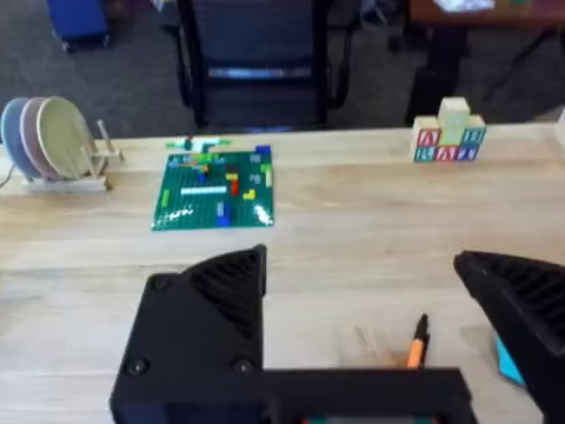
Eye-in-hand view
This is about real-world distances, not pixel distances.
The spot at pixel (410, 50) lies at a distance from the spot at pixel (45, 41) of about 2.740 m.
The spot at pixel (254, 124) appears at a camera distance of 1.484 m.
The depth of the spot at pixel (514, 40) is 2.958 m.
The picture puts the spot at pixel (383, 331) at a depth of 0.451 m.
